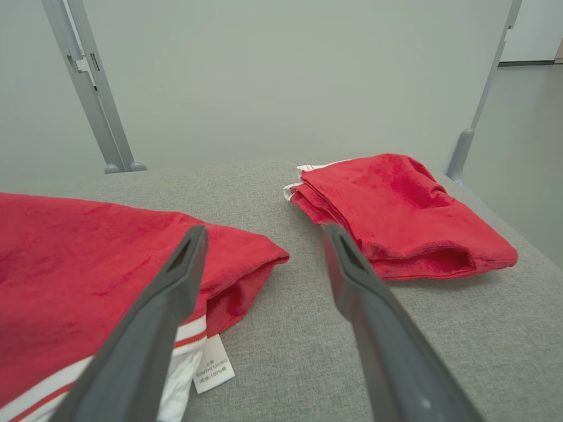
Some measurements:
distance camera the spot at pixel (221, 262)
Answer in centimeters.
Around 19.8 centimeters.
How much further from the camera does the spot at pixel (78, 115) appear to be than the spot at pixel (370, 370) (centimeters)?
Around 58.5 centimeters.
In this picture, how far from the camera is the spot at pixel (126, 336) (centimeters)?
Around 6.1 centimeters.
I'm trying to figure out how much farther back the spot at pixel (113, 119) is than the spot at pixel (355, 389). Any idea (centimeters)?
Around 49.0 centimeters.
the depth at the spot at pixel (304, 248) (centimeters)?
Around 28.4 centimeters.
